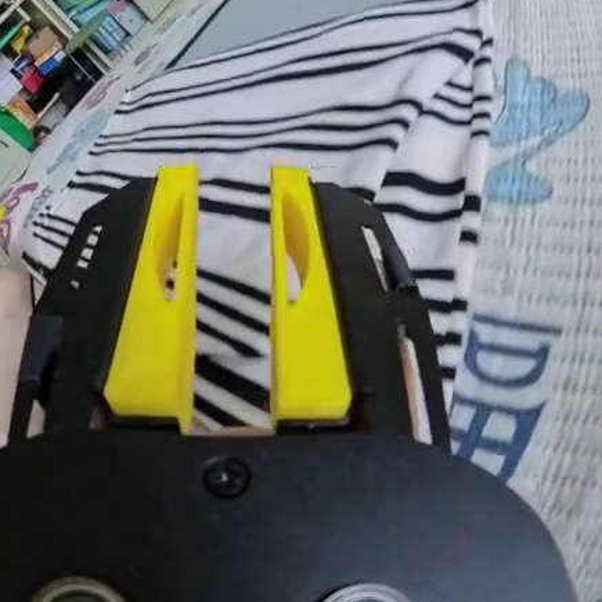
- pixel (307, 90) distance from viewpoint (centimeters): 41.1
- pixel (335, 78) distance from viewpoint (centimeters): 39.3
- pixel (521, 263) distance from viewpoint (centimeters): 26.7
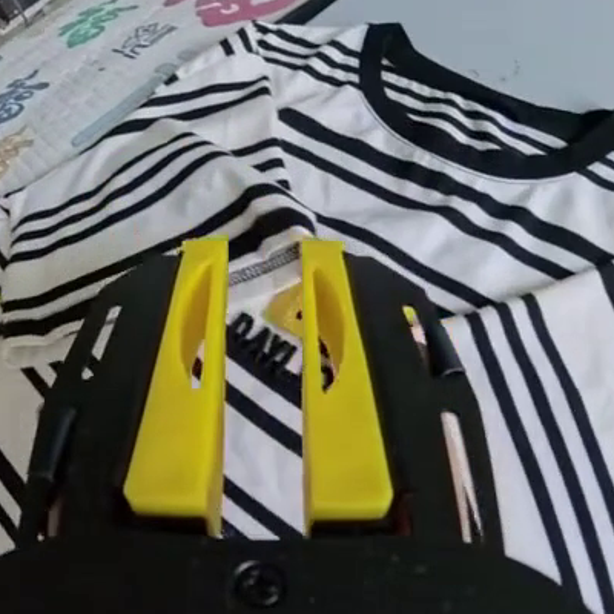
- pixel (585, 117) distance from viewpoint (centimeters): 34.9
- pixel (140, 485) distance from viewpoint (centimeters): 6.3
- pixel (358, 461) distance from viewpoint (centimeters): 6.9
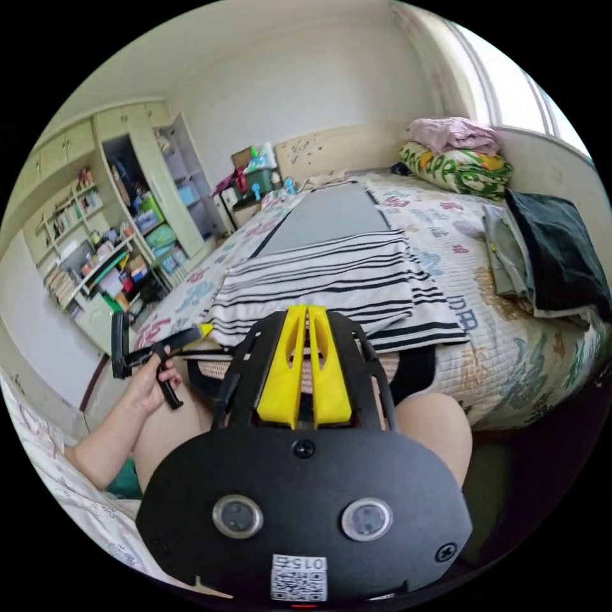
- pixel (270, 150) distance from viewpoint (centimeters): 229.4
- pixel (193, 214) distance from viewpoint (centimeters): 313.2
- pixel (410, 351) distance from viewpoint (centimeters): 32.8
